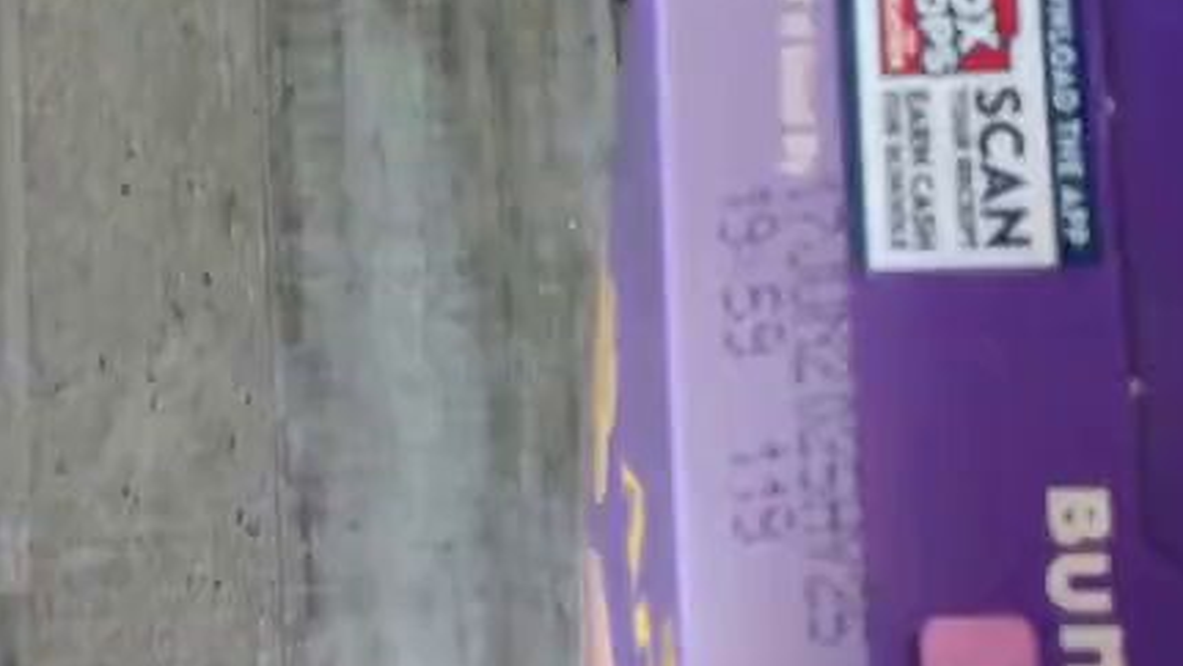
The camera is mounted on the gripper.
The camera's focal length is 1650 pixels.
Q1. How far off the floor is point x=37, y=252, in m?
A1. 0.000 m

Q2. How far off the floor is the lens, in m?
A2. 0.388 m

